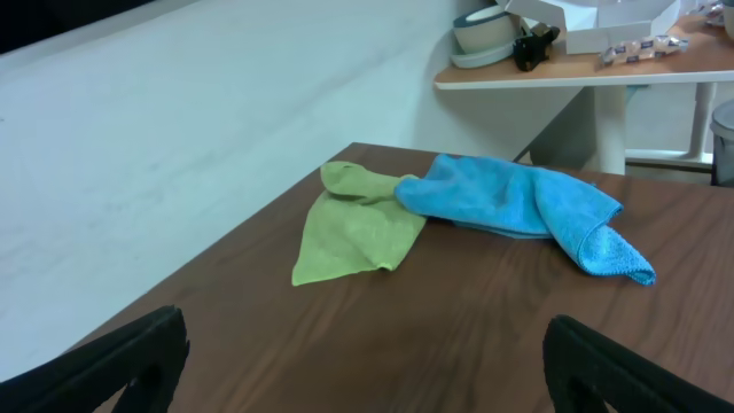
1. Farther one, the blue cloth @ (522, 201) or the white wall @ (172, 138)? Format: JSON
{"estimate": "white wall"}
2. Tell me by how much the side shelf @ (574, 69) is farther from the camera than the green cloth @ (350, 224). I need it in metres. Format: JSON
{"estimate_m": 0.232}
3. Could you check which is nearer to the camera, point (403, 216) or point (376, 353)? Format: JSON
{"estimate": "point (376, 353)"}
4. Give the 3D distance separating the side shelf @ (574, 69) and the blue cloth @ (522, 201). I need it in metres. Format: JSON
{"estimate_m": 0.509}
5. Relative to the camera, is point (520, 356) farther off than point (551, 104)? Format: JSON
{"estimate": false}
